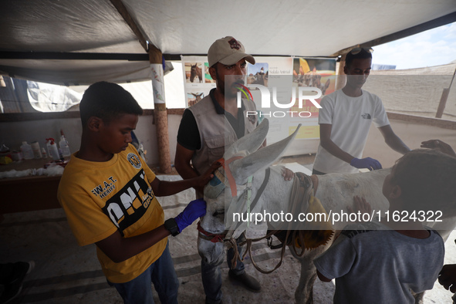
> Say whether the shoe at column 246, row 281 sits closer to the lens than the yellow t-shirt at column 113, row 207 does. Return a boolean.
false
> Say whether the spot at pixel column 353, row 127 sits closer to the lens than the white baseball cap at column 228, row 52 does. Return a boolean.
true
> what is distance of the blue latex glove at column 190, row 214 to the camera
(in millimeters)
823 mm
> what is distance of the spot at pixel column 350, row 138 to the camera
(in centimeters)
87.7 cm
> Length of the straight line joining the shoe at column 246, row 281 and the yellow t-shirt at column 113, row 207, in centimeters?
101.8 cm
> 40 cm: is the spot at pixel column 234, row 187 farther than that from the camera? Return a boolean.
true
